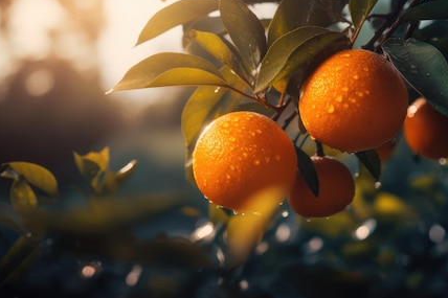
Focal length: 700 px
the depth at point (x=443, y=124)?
67.0 centimeters
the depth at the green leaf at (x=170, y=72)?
48.7 centimeters
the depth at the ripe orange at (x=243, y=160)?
48.0 centimeters
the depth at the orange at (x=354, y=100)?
46.5 centimeters
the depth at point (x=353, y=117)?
46.5 centimeters
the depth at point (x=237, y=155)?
48.1 centimeters
